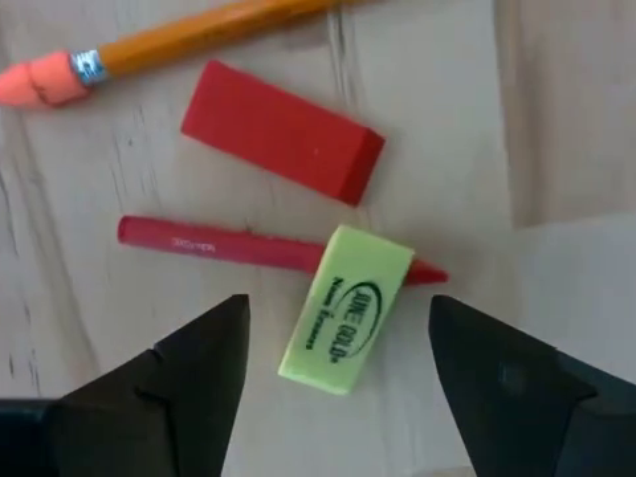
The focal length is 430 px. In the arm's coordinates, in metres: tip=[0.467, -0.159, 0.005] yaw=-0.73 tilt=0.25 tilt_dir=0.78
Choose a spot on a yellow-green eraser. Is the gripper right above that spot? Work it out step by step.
Yellow-green eraser: pixel (345, 308)
Spot straight below the gripper: (348, 317)
Offset right in the picture: about -0.001 m
Offset up in the picture: about 0.002 m
Picture right, in the arm's axes = (cos(yaw), sin(yaw)) = (cos(-0.73), sin(-0.73)) = (0.745, -0.667)
Picture up, in the arm's axes = (-sin(yaw), cos(yaw)) = (0.667, 0.745)
Move = offset right * picture right + offset up * picture up = -0.001 * (0.745, -0.667) + 0.002 * (0.667, 0.745) = (0.001, 0.002) m
Goal = tip + move = (0.467, -0.159) + (0.001, 0.002) = (0.468, -0.157) m
Length of the move = sqrt(0.001^2 + 0.002^2) = 0.002 m
Lined up (within 0.02 m)? 0.002 < 0.02, so yes
